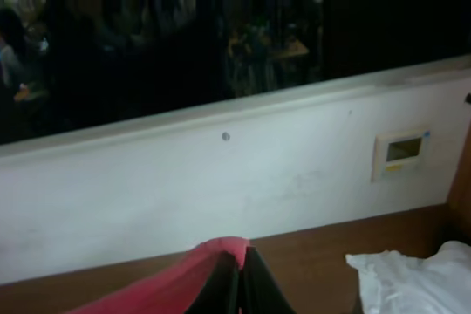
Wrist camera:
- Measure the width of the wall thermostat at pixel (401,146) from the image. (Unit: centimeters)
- 13.4 centimeters
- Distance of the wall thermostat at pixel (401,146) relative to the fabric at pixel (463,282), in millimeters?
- 301 millimeters
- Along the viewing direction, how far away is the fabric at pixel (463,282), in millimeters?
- 559 millimeters
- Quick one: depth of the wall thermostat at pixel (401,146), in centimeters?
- 67.0 centimeters
